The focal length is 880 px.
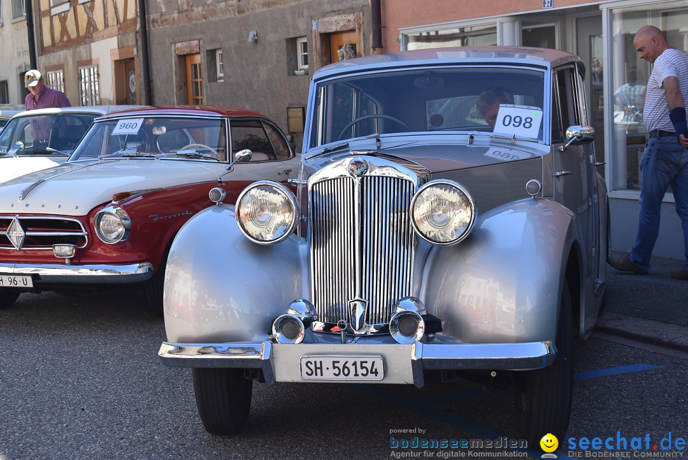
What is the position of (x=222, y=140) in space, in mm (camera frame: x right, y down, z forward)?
(-1029, -759, 7434)

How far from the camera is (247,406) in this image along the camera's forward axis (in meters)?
4.07

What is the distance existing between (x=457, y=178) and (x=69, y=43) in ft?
70.8

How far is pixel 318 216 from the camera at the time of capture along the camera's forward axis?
151 inches

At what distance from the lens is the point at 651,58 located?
23.5ft

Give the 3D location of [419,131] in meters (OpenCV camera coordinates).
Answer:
(0.42, -0.54, 4.84)

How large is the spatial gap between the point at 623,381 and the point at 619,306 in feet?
5.70

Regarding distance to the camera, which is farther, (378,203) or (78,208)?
(78,208)

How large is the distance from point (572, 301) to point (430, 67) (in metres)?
1.56

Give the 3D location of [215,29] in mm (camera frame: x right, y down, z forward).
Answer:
(-2487, -3863, 16906)

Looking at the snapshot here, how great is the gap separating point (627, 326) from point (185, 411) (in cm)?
302

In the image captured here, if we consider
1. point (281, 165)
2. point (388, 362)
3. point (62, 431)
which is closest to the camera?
point (388, 362)

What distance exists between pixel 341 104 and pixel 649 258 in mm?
3605

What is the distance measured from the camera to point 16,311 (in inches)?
282

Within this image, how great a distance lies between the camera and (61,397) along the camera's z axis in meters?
4.75

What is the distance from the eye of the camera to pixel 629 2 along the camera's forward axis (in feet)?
28.9

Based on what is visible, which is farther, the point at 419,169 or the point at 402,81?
the point at 402,81

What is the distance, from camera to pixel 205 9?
17172mm

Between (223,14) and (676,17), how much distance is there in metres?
9.90

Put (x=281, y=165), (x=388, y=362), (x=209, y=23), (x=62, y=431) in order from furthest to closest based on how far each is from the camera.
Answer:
(x=209, y=23)
(x=281, y=165)
(x=62, y=431)
(x=388, y=362)

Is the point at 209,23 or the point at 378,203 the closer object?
the point at 378,203

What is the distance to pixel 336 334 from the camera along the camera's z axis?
364 centimetres

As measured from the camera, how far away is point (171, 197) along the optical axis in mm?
6387
